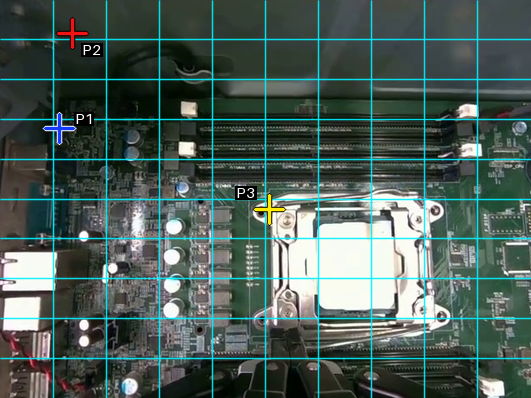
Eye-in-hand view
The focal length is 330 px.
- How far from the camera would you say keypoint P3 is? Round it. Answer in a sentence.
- The camera sees keypoint P3 at a depth of 18 cm.
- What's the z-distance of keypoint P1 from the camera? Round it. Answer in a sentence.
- Keypoint P1 appears at a camera distance of 17 cm.
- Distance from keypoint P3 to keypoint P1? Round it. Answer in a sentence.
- The distance separating keypoint P1 and keypoint P3 is roughly 12 cm.
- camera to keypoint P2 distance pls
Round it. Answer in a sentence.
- Measured from the camera, keypoint P2 is 13 cm away.
